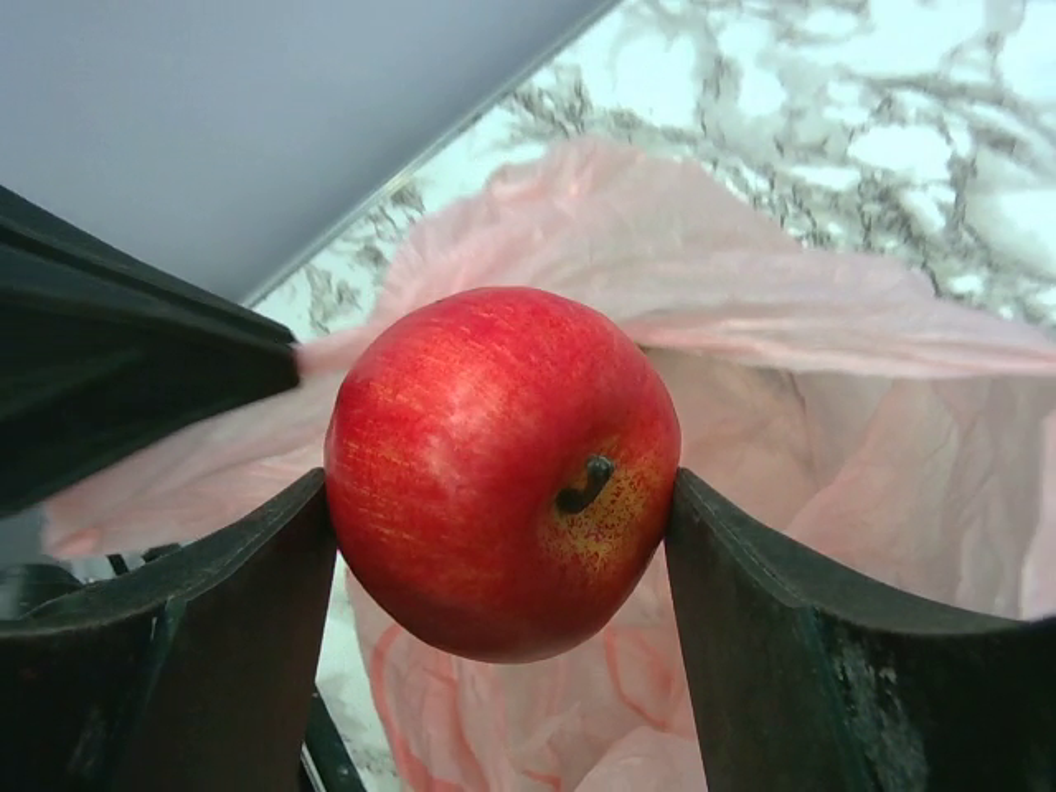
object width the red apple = 6.9 centimetres.
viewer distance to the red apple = 10.8 centimetres.
